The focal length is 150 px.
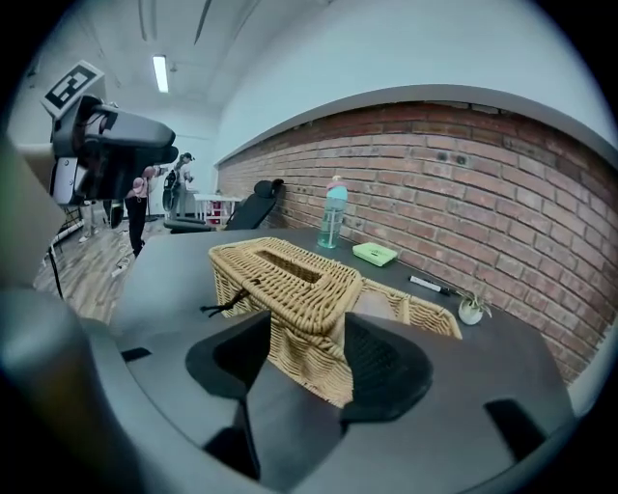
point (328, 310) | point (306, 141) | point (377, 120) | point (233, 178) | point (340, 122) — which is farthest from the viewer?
point (233, 178)

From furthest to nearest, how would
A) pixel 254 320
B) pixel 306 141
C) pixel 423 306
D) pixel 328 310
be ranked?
pixel 306 141, pixel 423 306, pixel 328 310, pixel 254 320

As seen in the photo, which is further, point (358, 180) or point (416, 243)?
point (358, 180)

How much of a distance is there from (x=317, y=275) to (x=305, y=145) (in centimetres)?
101.3

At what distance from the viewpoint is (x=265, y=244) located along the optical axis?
0.235 metres

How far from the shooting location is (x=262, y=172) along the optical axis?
54.62 inches

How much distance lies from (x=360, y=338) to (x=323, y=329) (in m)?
0.038

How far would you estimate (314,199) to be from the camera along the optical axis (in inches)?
35.17

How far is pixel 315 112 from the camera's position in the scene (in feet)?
2.183

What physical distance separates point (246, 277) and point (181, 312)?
0.165 meters

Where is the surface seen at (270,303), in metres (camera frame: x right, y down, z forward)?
(-0.035, 0.055, 0.125)

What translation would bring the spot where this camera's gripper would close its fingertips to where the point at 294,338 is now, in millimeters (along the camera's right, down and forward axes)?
(-5, 28, 4)

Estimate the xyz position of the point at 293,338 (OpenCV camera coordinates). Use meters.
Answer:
(-0.014, 0.082, 0.112)

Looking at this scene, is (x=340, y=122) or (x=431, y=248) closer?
(x=431, y=248)

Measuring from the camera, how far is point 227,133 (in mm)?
2070

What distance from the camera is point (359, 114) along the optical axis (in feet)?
1.922

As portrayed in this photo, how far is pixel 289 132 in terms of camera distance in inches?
39.90

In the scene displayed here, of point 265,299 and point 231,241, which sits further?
point 231,241

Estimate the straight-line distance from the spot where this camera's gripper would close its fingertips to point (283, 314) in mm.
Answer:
17

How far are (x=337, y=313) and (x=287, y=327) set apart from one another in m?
0.047

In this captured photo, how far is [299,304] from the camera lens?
12.5 centimetres

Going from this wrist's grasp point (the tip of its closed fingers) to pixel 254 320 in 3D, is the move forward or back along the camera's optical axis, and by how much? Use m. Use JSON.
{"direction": "back", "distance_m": 0.030}

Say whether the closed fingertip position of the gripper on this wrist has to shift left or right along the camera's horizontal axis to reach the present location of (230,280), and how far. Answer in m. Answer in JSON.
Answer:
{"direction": "left", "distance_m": 0.083}

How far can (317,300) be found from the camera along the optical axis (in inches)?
5.24

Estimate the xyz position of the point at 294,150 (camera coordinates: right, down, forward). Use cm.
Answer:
(-10.8, -70.0, 98.0)

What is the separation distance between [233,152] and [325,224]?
7.219 ft

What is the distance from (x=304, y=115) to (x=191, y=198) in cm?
359.1
